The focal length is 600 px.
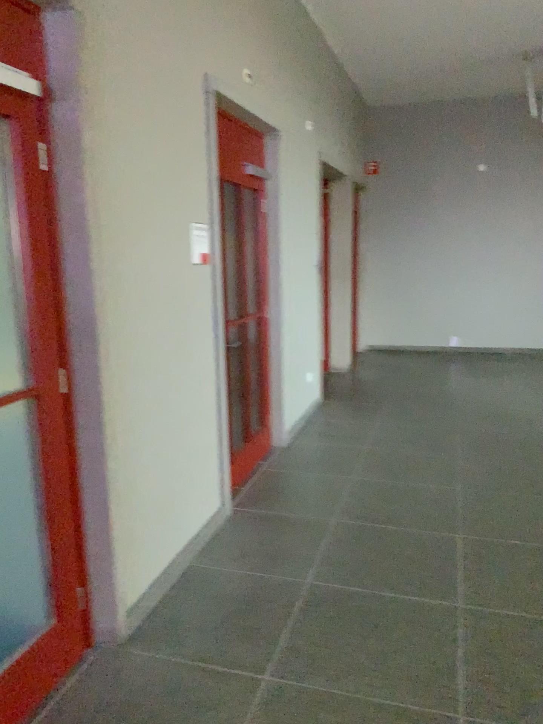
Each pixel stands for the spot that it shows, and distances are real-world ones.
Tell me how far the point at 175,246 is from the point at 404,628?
6.48 feet

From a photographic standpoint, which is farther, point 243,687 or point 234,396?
point 234,396

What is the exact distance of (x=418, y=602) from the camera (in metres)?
2.67

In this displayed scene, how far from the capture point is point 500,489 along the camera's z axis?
12.8 feet

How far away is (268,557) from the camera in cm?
308

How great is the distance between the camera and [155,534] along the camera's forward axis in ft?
8.99

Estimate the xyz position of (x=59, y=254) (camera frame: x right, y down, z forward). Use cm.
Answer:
(-74, -35, 211)

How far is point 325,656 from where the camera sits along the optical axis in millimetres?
2338

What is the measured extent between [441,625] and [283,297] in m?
2.76

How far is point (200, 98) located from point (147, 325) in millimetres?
1269

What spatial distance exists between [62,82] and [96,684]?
2.13 meters

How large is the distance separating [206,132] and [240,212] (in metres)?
0.86

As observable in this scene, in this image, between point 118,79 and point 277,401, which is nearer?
point 118,79

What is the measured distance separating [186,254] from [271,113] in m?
1.73

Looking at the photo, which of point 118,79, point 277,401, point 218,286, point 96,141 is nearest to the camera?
point 96,141

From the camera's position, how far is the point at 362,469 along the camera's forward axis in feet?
14.1

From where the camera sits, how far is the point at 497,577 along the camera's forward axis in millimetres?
2869

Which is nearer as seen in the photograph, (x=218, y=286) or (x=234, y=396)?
(x=218, y=286)

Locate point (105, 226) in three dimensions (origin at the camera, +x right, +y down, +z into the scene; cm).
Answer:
(-62, -48, 225)

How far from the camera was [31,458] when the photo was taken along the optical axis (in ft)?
6.68

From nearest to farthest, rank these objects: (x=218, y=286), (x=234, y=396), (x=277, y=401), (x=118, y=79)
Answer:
(x=118, y=79) → (x=218, y=286) → (x=234, y=396) → (x=277, y=401)

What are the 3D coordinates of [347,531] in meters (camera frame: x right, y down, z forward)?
(0.43, 0.99, 3.35)

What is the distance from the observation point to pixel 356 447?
188 inches
